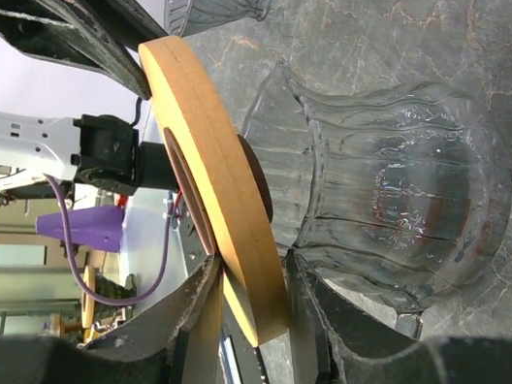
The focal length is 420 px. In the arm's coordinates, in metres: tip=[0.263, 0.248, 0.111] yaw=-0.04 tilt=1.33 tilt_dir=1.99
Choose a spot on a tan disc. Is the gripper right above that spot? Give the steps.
Tan disc: pixel (187, 107)
Spot straight below the gripper: (452, 267)
Error right in the picture: about 0.028 m (as if seen from straight overhead; perspective puts the point's pixel left of the landing spot)
Error up in the picture: about 0.040 m
Picture right, in the arm's axes = (cos(yaw), sin(yaw)) = (cos(-0.04), sin(-0.04)) = (0.999, -0.040)
Picture up, in the arm's axes = (-sin(yaw), cos(yaw)) = (0.040, 0.999)
Move = error right * picture right + error up * picture up = 0.028 * (0.999, -0.040) + 0.040 * (0.040, 0.999) = (0.030, 0.039) m
New position = tip + move = (0.263, 0.248) + (0.030, 0.039) = (0.293, 0.287) m
Length of the move = sqrt(0.030^2 + 0.039^2) = 0.049 m
Lined up (within 0.02 m)? 0.049 >= 0.02, so no
